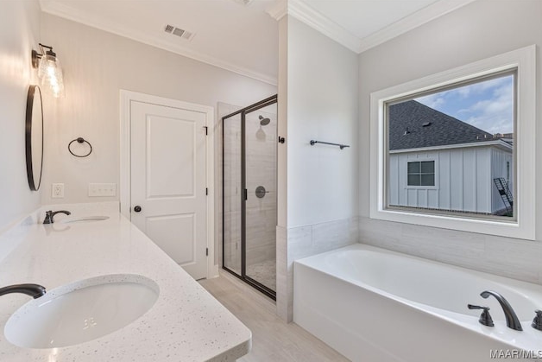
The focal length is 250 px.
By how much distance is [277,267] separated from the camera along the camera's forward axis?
2152 mm

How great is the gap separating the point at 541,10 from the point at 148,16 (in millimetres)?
2936

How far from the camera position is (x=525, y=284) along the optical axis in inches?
64.0

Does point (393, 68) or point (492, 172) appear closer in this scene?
point (492, 172)

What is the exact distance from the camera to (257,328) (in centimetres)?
198

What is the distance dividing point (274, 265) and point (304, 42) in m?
2.16

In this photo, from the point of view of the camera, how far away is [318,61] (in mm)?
2255

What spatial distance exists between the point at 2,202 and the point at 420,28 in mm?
3090

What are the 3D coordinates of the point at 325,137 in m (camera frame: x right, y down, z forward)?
(0.52, -0.41, 2.31)

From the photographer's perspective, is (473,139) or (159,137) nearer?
(473,139)

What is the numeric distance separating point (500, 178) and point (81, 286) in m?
2.62

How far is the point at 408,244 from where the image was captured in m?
2.26

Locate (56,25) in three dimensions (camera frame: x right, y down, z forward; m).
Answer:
(-1.81, -1.31, 2.05)

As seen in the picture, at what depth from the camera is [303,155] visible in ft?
7.02

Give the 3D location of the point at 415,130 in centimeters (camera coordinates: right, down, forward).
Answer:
(138, -49, 235)

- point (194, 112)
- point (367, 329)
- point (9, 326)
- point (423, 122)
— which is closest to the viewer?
point (9, 326)

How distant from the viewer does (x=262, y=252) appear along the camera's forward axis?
2.79m

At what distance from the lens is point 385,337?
4.84 feet

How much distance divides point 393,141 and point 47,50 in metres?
3.18

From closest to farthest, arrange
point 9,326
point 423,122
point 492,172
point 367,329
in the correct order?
1. point 9,326
2. point 367,329
3. point 492,172
4. point 423,122

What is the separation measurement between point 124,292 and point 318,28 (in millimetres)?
2417

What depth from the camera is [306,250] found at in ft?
7.08
